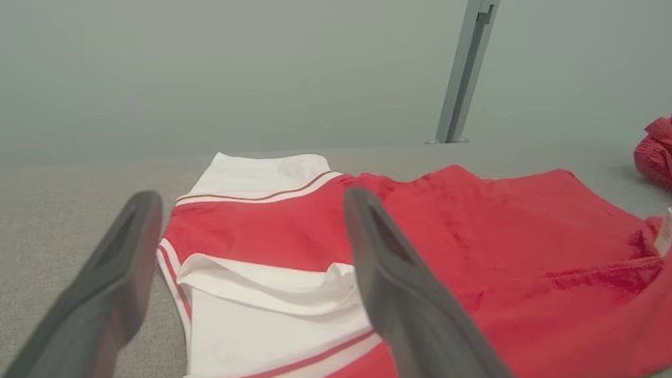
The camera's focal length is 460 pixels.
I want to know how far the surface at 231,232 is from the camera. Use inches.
roughly 13.3 inches

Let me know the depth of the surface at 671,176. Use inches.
roughly 20.8 inches

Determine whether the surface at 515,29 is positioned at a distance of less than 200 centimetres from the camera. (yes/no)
yes

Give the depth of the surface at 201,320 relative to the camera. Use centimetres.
roughly 25.0 centimetres

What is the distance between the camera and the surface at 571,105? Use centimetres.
roughly 105.6 centimetres

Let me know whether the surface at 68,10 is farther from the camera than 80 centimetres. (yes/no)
no

